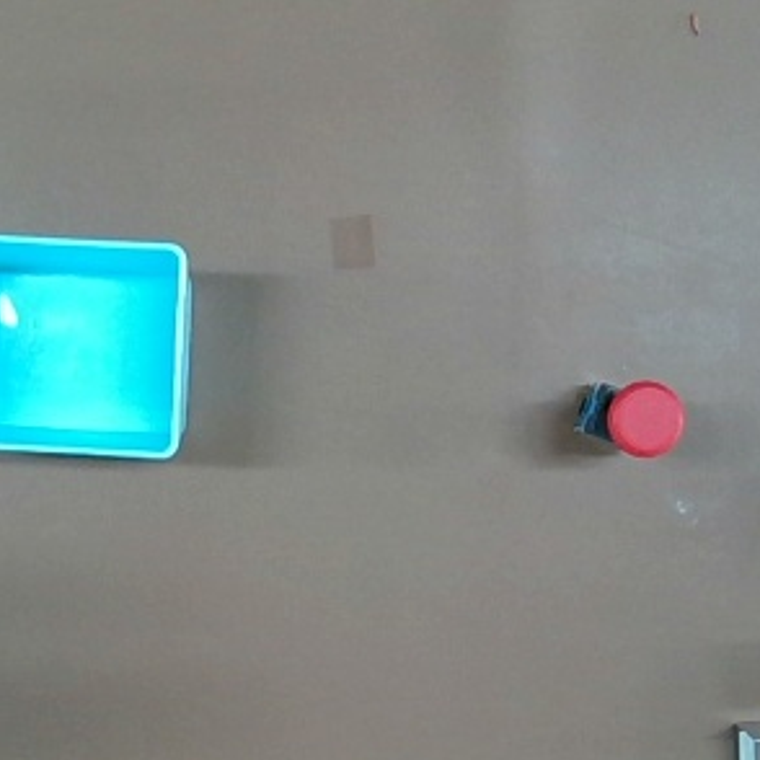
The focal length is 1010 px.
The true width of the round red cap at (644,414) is 1.5 in.
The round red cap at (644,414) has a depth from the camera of 19.8 in.
